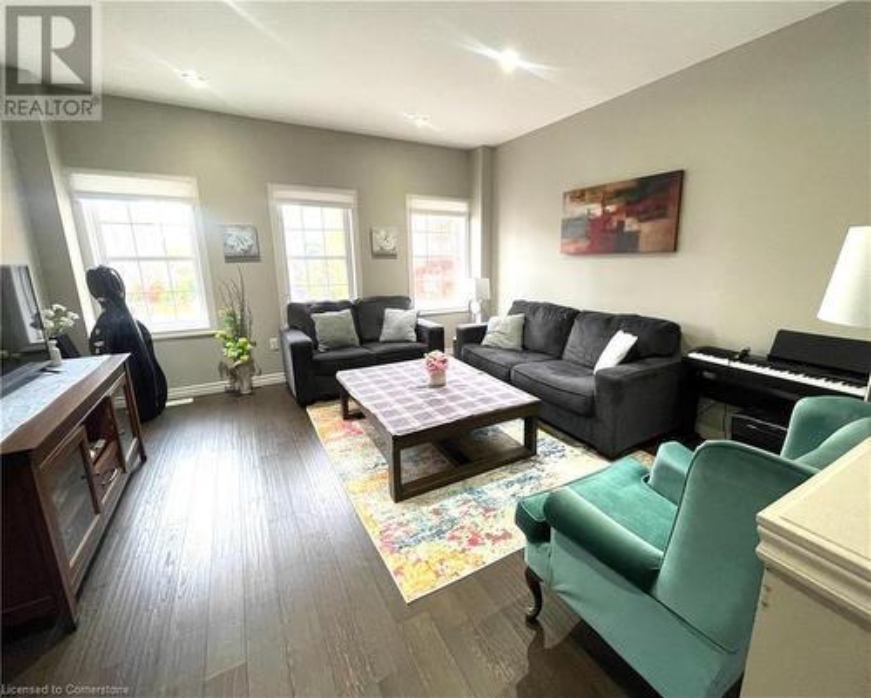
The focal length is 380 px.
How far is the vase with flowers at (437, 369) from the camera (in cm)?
274.6
